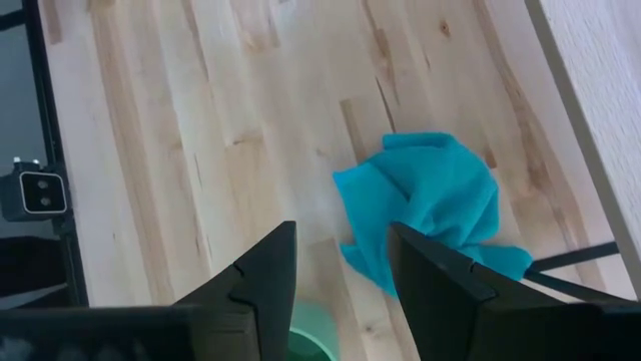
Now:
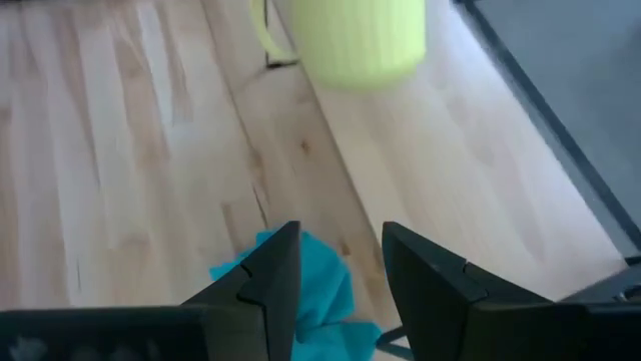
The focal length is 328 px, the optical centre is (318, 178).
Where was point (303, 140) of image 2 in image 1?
[443, 20]
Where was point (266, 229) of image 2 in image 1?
[394, 131]
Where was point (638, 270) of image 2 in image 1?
out of view
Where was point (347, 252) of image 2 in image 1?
[492, 164]
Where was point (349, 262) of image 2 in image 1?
[495, 175]
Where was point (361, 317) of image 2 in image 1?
[504, 239]
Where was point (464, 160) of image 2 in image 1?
out of view
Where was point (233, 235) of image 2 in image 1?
[355, 137]
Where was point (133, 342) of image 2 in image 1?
on the gripper
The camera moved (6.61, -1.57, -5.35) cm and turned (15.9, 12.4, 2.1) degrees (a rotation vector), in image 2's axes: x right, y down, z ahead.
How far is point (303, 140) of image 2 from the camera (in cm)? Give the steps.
Match in image 1: (443, 20)
Lens distortion: small
Corrected for the turn = (443, 20) rotated by (-15.9, -12.4, -2.1) degrees = (356, 124)
Shift in x = 356 − 303 = 53 px
Pixels from centre = 356 − 318 = 38 px
Depth = (focal length × move right − pixels from centre × move ahead) ÷ shift = (328 × 6.61 − 38 × (-5.35)) ÷ 53 = (2168.08 − (-203.3)) ÷ 53 = 2371.38 ÷ 53 = 44.7 cm
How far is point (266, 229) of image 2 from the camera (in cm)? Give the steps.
Match in image 1: (394, 131)
Lens distortion: small
Corrected for the turn = (394, 131) rotated by (-15.9, -12.4, -2.1) degrees = (321, 222)
Shift in x = 321 − 266 = 55 px
Pixels from centre = 321 − 318 = 3 px
Depth = (focal length × move right − pixels from centre × move ahead) ÷ shift = (328 × 6.61 − 3 × (-5.35)) ÷ 55 = (2168.08 − (-16.05)) ÷ 55 = 2184.13 ÷ 55 = 39.7 cm
